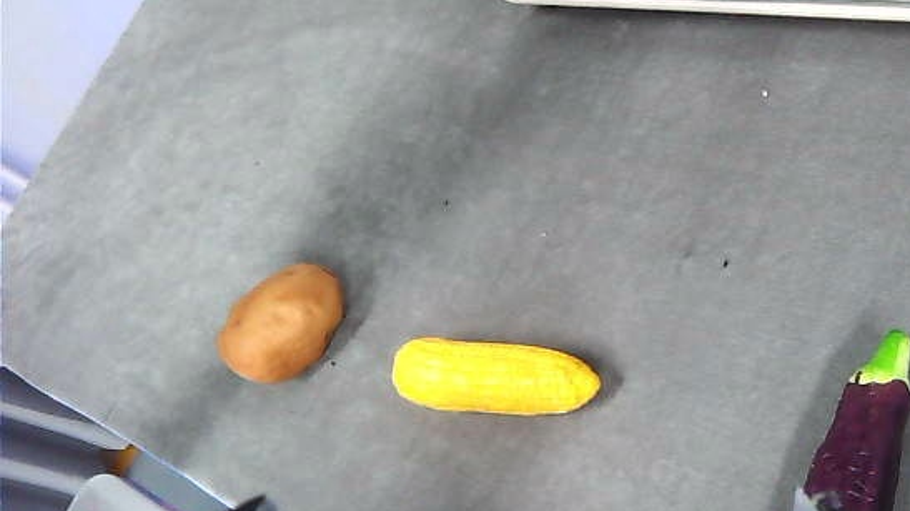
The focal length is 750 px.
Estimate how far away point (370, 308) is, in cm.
53.6
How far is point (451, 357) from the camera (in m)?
0.439
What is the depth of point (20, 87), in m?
1.162
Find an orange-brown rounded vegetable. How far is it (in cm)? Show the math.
Location: (283, 322)
Opposite edges: (230, 366), (338, 283)
Span in the image = √((338 − 230)² + (366 − 283)²) = 136 px
Real span ≈ 9.1 cm
Depth = focal length × real span / span in the image = 750 × 9.1 / 136 = 50.2 cm
